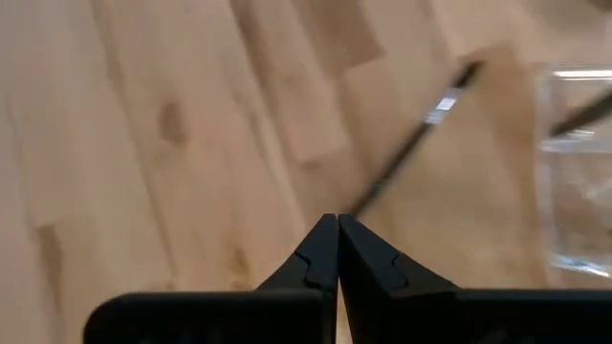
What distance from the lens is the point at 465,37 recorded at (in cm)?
20.6

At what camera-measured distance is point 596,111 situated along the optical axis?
17.9cm

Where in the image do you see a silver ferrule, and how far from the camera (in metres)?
(445, 105), 0.200 metres

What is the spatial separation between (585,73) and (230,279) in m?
0.261

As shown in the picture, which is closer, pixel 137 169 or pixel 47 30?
pixel 137 169

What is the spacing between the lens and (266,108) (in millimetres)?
210

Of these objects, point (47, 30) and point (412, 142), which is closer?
point (412, 142)

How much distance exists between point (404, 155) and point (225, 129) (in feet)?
0.392

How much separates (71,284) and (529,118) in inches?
12.44

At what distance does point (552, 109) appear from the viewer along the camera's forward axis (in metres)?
0.194

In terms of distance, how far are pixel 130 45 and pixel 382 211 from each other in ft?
0.702

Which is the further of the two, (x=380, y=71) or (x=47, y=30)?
(x=47, y=30)

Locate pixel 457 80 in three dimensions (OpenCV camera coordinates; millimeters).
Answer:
(96, -60, 202)

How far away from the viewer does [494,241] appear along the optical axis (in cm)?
18.6

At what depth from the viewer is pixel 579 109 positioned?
0.628ft

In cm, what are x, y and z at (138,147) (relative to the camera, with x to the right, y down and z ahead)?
(-12.0, -1.7, 21.3)

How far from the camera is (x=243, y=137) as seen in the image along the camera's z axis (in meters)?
0.208

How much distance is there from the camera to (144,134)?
0.214 m
